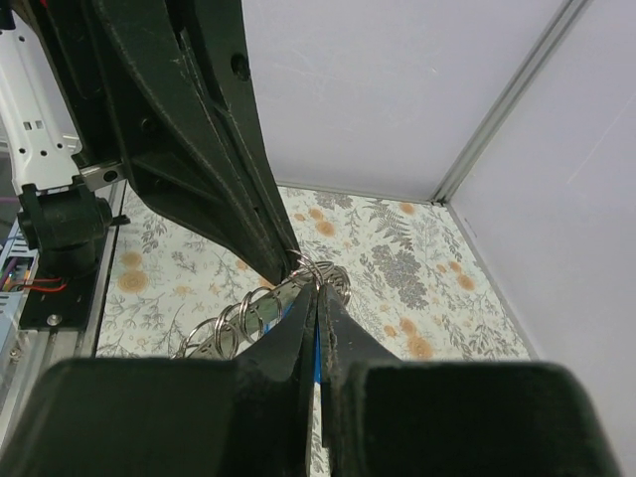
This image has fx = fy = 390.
depth of the spot at column 313, row 318
Tell me briefly.

Maybe 4 inches.

How far does the spot at column 461, row 357 lie from the point of view of this shot? Tell me briefly.

About 26 inches from the camera.

Give me the depth of the spot at column 360, row 244. Tell me briefly.

Close to 30 inches.

Camera-to-spot at column 591, row 122 range? Tell me briefly.

Maybe 26 inches.

Find out if the spot at column 93, row 113 is farther than 3 inches from the camera
True or false?

True

What depth does the camera see the spot at column 439, row 124 at? Tell me briefly.

33 inches from the camera.

I'd like the distance from the camera to the spot at column 554, row 216. Answer in a sentence.

The spot at column 554, row 216 sits about 28 inches away.

